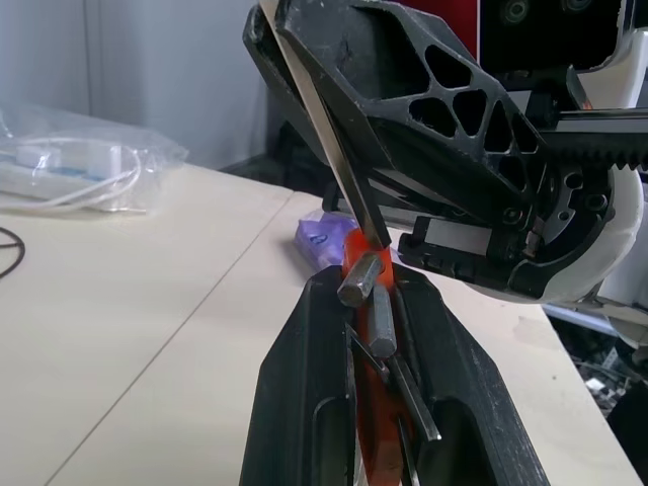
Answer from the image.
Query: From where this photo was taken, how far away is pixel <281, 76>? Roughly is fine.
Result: Maybe 7 centimetres.
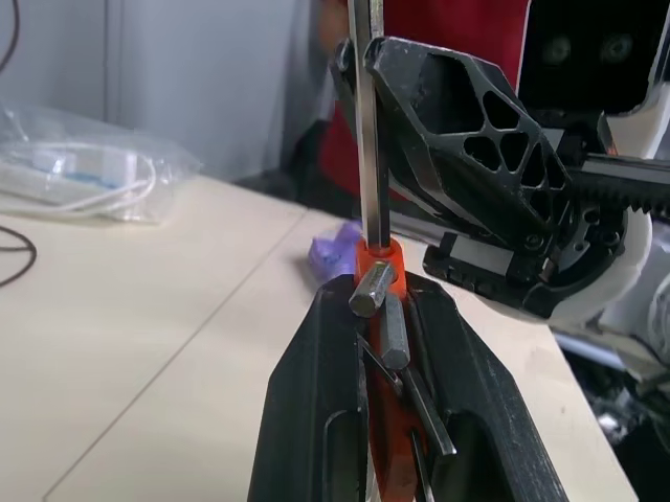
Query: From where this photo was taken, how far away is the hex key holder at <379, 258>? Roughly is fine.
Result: Maybe 8 centimetres.
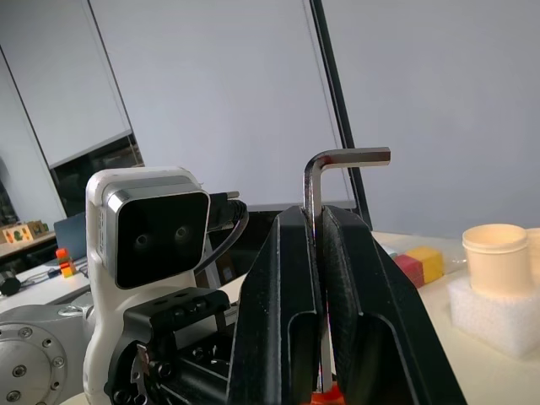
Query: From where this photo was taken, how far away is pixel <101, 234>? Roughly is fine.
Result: Maybe 13 centimetres.
